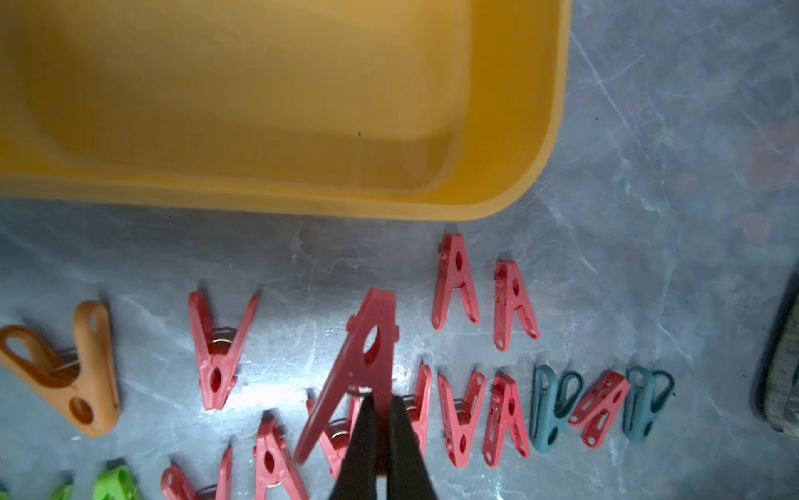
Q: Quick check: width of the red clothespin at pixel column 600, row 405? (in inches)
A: 1.1 in
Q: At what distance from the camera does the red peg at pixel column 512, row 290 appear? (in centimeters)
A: 18.5 cm
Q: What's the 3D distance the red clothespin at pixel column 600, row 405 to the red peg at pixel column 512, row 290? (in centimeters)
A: 11.9 cm
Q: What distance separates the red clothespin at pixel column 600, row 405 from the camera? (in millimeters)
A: 211 mm
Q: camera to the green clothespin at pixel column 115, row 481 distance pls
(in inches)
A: 5.3 in
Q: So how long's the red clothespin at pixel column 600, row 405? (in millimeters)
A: 55 mm
